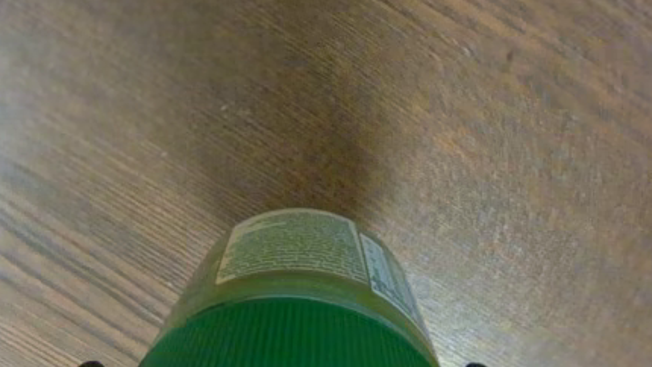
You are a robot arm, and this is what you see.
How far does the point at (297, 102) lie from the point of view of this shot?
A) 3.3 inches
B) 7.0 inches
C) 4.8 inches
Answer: B
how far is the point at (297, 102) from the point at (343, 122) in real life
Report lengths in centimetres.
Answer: 1.8 centimetres
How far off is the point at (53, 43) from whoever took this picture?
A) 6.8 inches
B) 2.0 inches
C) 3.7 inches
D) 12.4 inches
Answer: A
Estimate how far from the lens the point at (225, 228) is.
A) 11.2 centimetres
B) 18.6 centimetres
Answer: B
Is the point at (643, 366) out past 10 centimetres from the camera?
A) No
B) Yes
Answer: B
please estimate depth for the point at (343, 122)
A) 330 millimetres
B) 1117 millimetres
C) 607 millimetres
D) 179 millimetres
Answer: D
